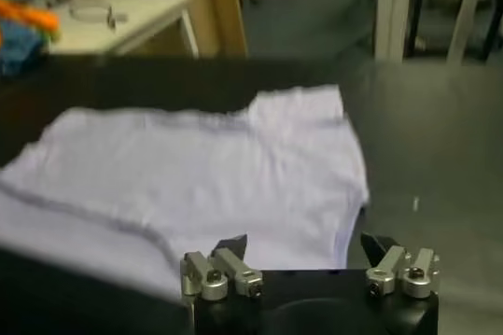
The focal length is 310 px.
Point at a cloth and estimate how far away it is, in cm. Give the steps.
Position in the image: (186, 179)
Edges: (17, 200), (364, 175)
Apparent size = sqrt((364 - 17)^2 + (200 - 175)^2) = 348 px
Real size ≈ 51.9 cm
Distance = focal length * real size / apparent size = 310 * 51.9 / 348 = 46.2 cm
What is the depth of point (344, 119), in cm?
54.4
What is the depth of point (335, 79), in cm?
67.8
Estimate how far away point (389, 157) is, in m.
0.47
